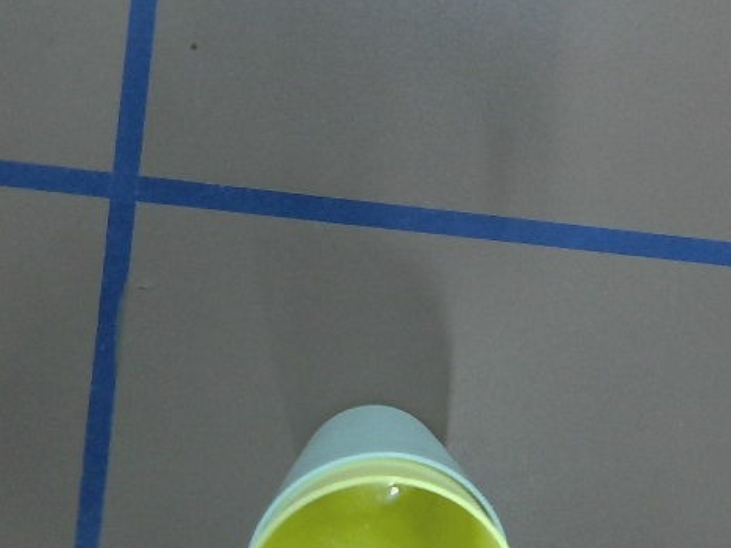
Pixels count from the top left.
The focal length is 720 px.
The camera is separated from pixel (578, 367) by 29.4 cm.
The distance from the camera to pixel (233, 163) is 28.4 cm.
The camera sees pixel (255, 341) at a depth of 29.2 cm.
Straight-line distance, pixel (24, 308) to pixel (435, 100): 18.0 cm.
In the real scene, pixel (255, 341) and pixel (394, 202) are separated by 7.8 cm, point to point.
